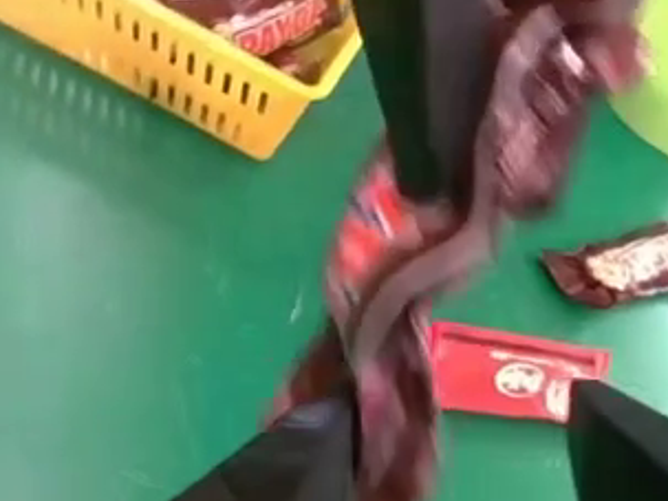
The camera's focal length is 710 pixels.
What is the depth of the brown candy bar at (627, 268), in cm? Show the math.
True span ≈ 3.0 cm
Opposite edges: (622, 237), (632, 298)
Span in pixels = sqrt((632 - 622)^2 + (298 - 237)^2) = 62 px
Distance from the camera = focal length * true span / span in pixels = 710 * 3.0 / 62 = 34.4 cm
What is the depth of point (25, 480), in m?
0.203
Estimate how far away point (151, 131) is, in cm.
27.9
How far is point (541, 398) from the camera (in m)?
0.273
